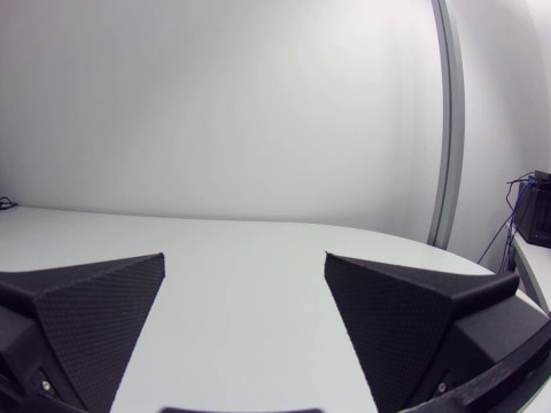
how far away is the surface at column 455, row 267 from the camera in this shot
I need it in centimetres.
49.8 centimetres

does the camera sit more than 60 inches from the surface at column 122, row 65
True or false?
false

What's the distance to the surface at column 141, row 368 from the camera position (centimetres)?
22.6 centimetres

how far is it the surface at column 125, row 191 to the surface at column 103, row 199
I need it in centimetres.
9.5 centimetres

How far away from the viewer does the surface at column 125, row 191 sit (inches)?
29.2 inches

